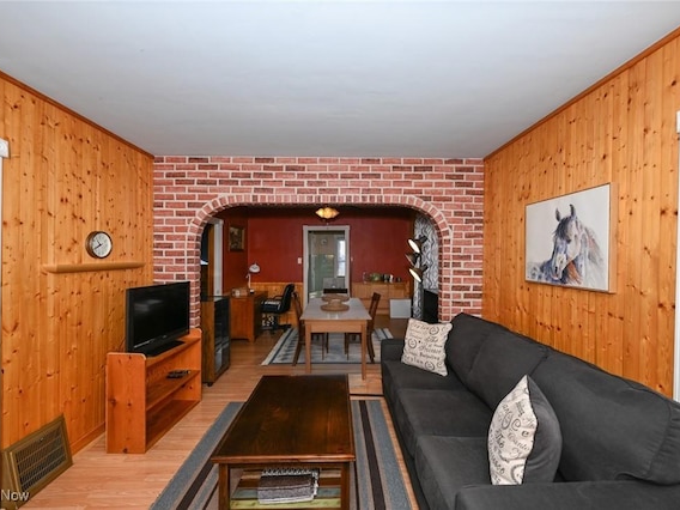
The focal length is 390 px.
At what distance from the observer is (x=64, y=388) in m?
2.67

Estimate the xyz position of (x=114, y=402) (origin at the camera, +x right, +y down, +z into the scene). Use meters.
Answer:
(-1.59, 1.04, 2.78)

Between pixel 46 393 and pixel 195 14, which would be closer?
pixel 195 14

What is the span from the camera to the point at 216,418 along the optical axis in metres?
3.31

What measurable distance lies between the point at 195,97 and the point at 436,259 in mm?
4166

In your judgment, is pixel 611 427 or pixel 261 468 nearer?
pixel 611 427

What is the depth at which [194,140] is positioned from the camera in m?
3.33

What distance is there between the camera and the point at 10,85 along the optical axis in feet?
7.29

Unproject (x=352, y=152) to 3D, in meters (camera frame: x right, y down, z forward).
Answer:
(0.12, -0.96, 3.67)

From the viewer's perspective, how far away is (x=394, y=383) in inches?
115

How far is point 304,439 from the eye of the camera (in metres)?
2.04

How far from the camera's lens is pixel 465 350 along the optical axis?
2.89 meters

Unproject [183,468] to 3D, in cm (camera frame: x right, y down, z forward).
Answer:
(-101, 138, 255)

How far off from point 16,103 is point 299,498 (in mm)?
2693

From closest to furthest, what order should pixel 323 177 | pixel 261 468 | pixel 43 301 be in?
1. pixel 261 468
2. pixel 43 301
3. pixel 323 177

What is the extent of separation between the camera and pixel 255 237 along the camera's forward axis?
806cm

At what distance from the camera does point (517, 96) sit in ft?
7.81

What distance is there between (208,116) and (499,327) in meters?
2.56

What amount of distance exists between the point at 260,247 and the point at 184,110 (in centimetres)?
552

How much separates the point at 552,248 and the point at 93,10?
9.34 feet

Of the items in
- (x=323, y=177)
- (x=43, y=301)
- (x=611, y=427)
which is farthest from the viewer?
(x=323, y=177)

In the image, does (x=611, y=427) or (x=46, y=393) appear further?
(x=46, y=393)

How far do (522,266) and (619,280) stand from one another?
1.10 m
